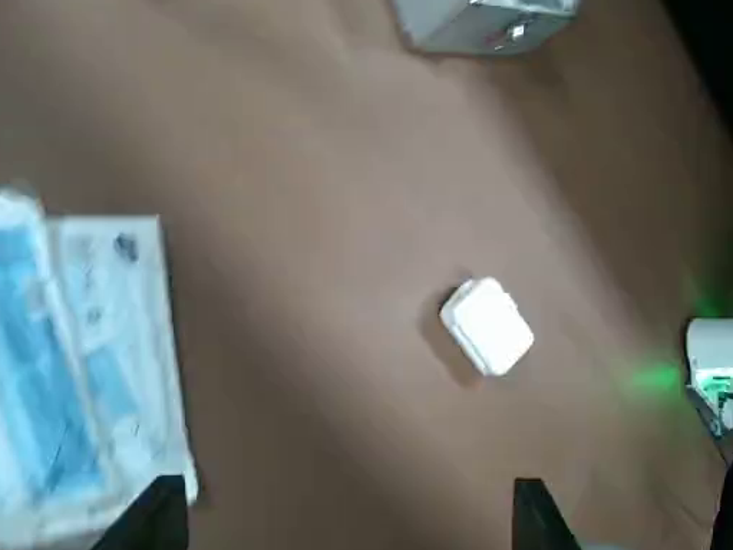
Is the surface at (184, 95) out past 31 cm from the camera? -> yes
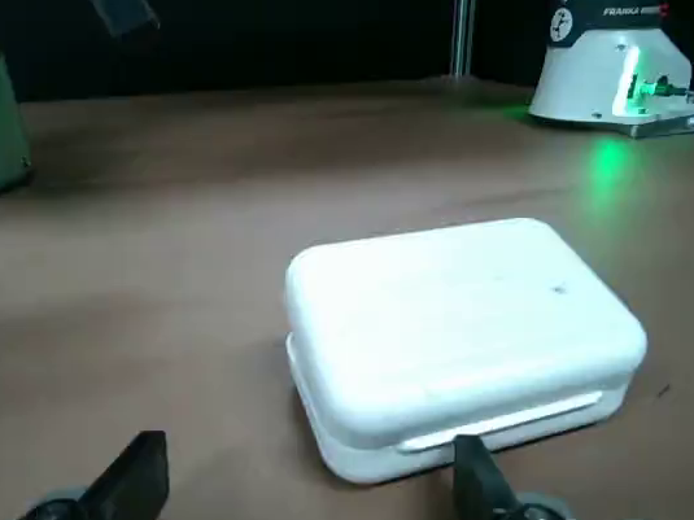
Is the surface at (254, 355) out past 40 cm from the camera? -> no
